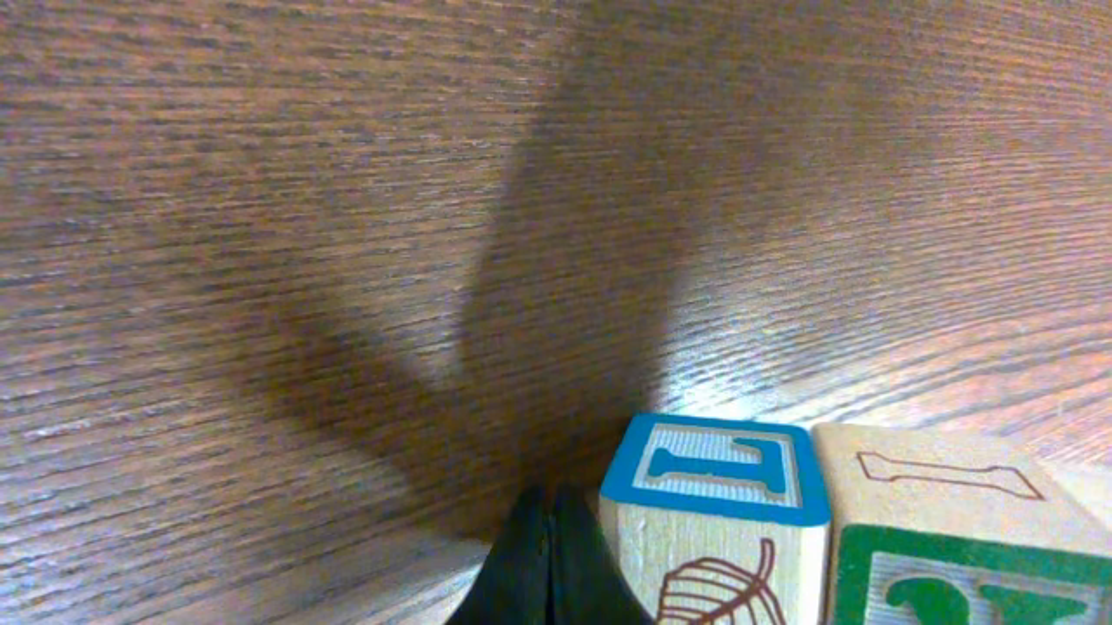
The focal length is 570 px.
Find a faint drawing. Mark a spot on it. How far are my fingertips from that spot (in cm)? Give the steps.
Where the fingertips would meet: pixel (551, 513), depth ≈ 9.5 cm
Faint drawing: pixel (713, 592), depth ≈ 7.6 cm
Forward = object depth − fingertip depth = 7.6 − 9.5 = -1.9 cm
Right of the fingertips ≈ 2.2 cm
Down from the fingertips ≈ 0.4 cm
Straight-line distance = √(forward² + right² + down²) = √((-1.9)² + 2.2² + 0.4²) = 2.9 cm
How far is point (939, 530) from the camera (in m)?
0.072
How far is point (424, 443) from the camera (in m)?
0.087
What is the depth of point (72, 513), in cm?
6.8
